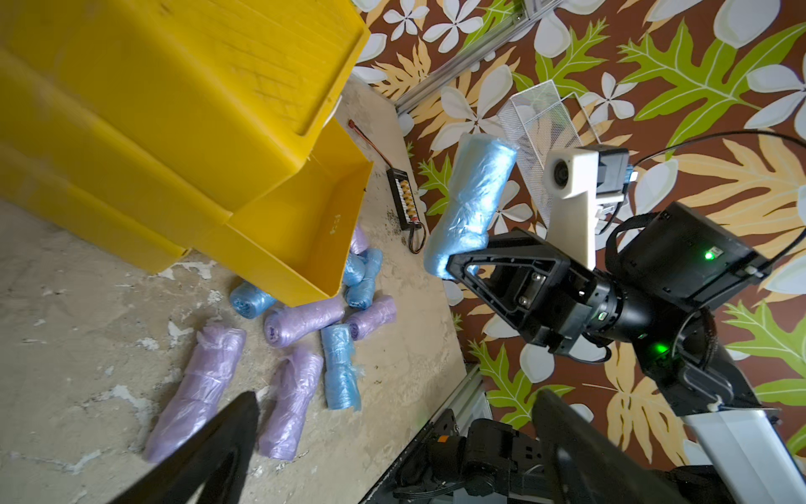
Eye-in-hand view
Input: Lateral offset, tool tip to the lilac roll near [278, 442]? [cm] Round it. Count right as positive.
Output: -12
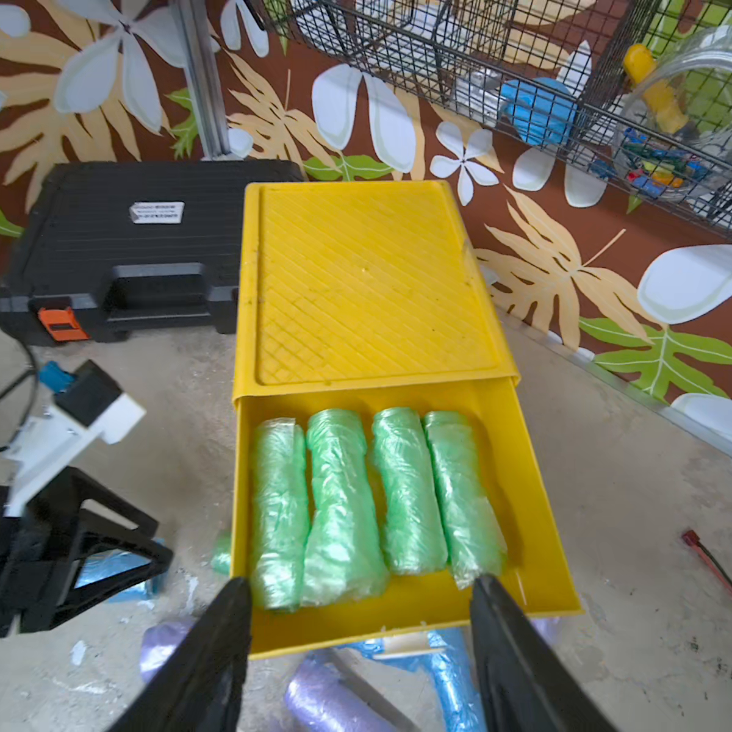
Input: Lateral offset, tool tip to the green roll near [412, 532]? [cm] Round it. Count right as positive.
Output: +3
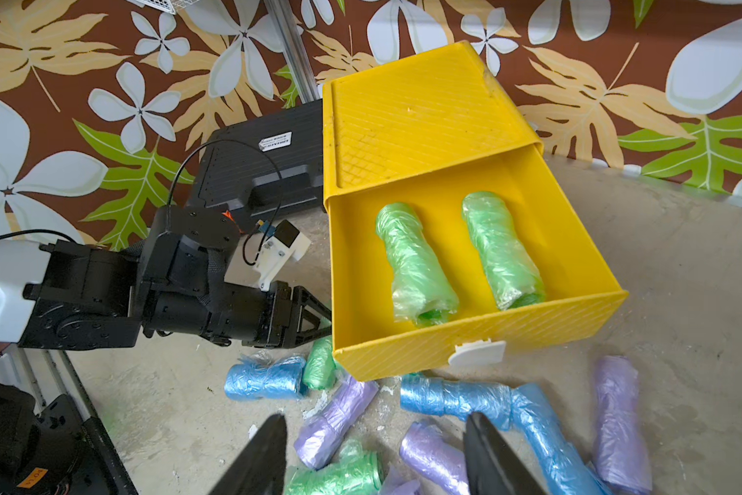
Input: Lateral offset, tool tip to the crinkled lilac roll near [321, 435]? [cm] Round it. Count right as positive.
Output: -6
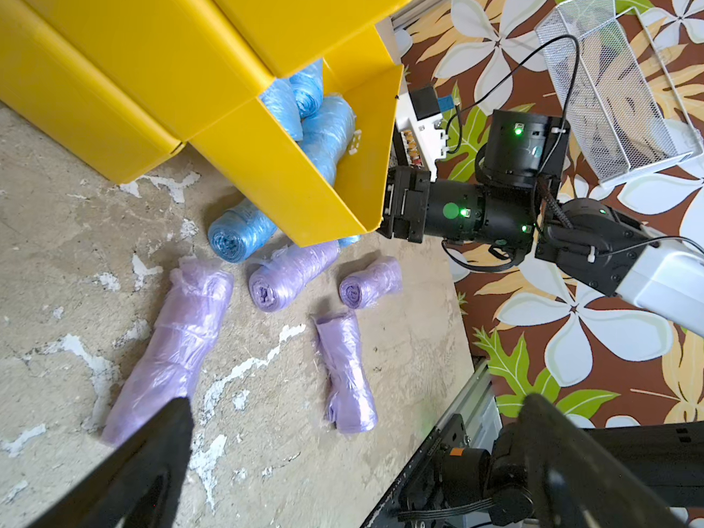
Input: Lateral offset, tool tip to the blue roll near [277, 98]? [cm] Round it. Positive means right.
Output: -5
